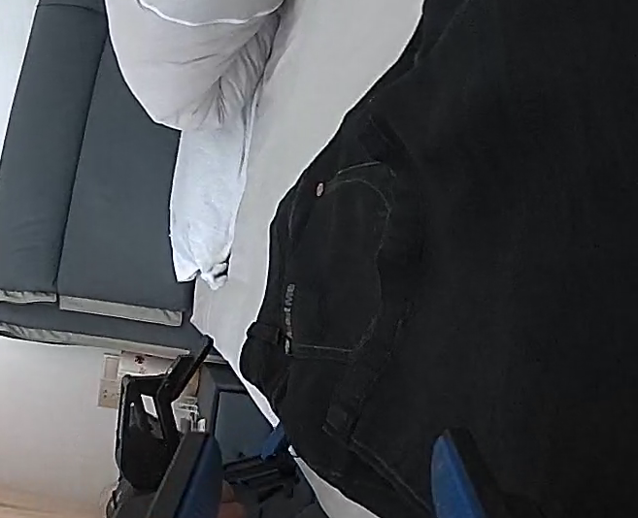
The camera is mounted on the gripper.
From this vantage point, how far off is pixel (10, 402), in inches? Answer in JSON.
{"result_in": 67.5}
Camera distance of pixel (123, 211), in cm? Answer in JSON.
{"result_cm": 159.2}
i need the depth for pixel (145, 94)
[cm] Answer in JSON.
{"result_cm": 103.7}
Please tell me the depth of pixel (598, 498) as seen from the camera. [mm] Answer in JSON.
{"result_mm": 125}
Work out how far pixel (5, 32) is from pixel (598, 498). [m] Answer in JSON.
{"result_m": 2.017}
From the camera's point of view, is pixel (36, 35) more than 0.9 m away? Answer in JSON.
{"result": true}
